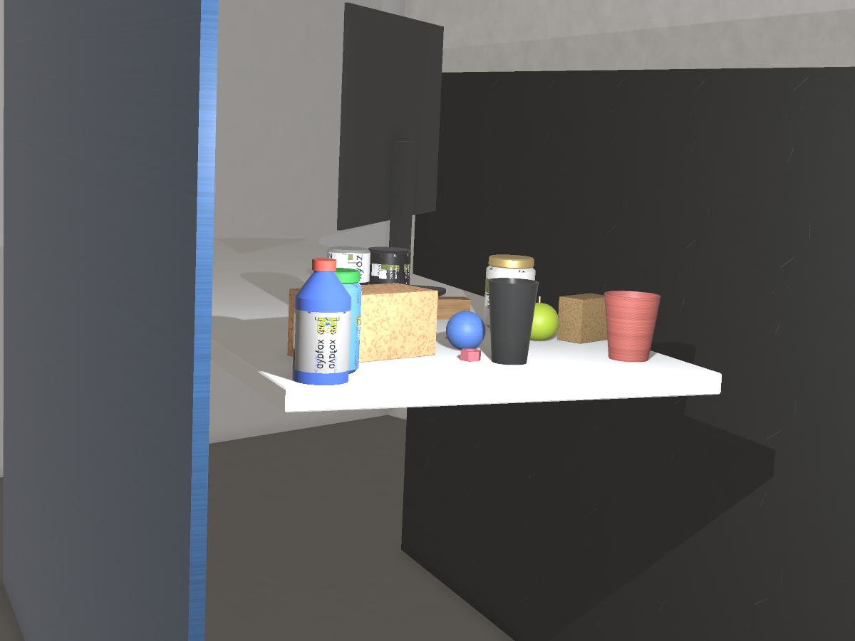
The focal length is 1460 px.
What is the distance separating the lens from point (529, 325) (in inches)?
78.03

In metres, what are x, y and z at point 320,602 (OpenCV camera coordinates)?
(-0.257, 0.677, 3.494)

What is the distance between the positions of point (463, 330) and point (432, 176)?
86.2cm

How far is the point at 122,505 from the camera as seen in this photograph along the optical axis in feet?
6.93

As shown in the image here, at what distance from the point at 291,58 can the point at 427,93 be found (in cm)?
240.7

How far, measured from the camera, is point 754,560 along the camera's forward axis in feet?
8.02

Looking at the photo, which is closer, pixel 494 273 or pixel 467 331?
pixel 467 331

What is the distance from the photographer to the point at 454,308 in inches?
93.91

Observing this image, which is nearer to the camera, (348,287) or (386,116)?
(348,287)

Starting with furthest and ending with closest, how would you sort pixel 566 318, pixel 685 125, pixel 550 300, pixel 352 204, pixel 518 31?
pixel 518 31 → pixel 550 300 → pixel 685 125 → pixel 352 204 → pixel 566 318

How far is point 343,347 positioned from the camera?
5.865 ft

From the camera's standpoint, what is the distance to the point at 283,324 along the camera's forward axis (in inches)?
88.80

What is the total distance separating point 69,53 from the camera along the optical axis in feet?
8.16

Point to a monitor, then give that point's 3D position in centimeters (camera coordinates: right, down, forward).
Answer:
[389, 121], at (-6.7, -34.9, 255.4)

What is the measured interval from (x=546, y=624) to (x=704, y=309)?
92.4cm

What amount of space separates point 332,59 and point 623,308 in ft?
11.06

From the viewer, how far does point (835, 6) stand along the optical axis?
4.19 metres

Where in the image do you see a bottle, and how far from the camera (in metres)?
(322, 327), 1.770 metres

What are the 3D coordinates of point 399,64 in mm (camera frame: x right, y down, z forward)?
(-50, -454, 2584)
